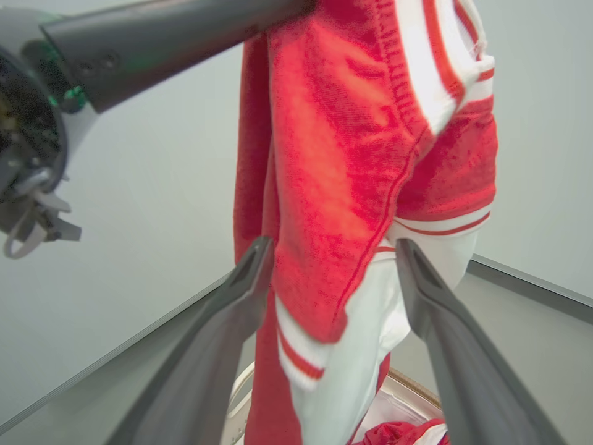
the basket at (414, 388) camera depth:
38 cm
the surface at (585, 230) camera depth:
48 cm
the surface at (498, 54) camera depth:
46 cm
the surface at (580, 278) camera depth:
52 cm
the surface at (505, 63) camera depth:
46 cm
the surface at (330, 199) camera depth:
10 cm
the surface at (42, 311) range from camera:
47 cm
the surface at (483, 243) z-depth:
62 cm
